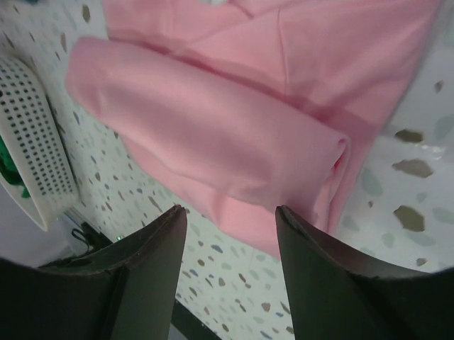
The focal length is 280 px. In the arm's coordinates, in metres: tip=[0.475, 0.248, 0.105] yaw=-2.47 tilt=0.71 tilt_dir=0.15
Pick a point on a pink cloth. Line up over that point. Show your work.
Pink cloth: pixel (240, 102)
Spot straight below the gripper: (252, 189)
Gap right in the picture ≈ -0.029 m
Gap up in the picture ≈ 0.040 m
Picture right, in the arm's axes = (cos(yaw), sin(yaw)) = (cos(-2.47), sin(-2.47)) = (-0.783, -0.622)
Picture up, in the arm's axes = (-sin(yaw), cos(yaw)) = (0.622, -0.783)
Move = gap right · picture right + gap up · picture up = -0.029 · (-0.783, -0.622) + 0.040 · (0.622, -0.783) = (0.048, -0.013) m
Target = tip + move = (0.475, 0.248) + (0.048, -0.013) = (0.523, 0.235) m
Distance to move = √(0.048² + (-0.013)²) = 0.050 m
Lined up before the move (within 0.02 m)? 0.050 ≥ 0.02, so no
